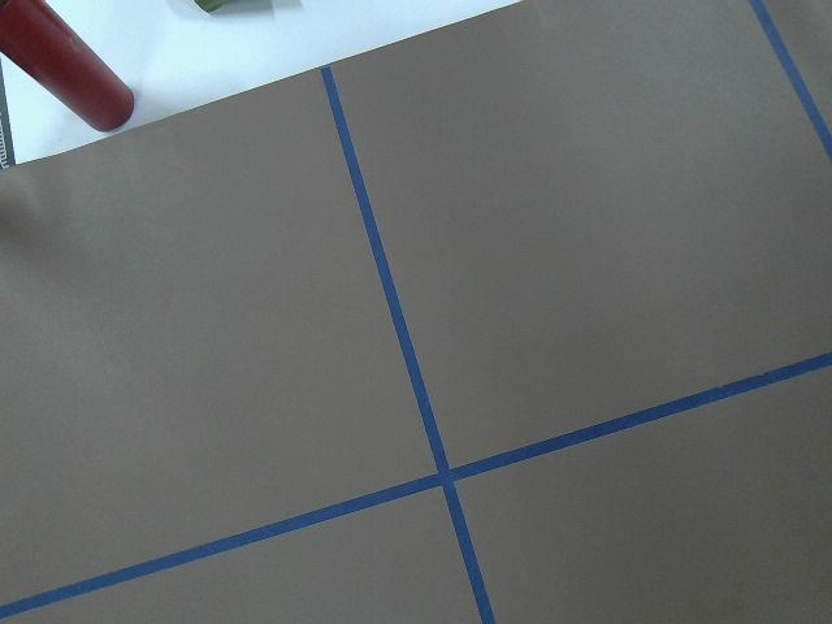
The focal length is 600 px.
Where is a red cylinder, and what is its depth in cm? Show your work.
Position in the image: (65, 66)
Edge pixels: (40, 83), (82, 42)
Size in pixels = √((82 - 40)² + (83 - 42)²) = 59 px
Real size ≈ 6.0 cm
Distance = focal length · real size / size in pixels = 600 · 6.0 / 59 = 61.0 cm
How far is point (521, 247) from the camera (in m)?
0.529
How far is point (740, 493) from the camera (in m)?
0.471
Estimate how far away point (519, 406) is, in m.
0.501
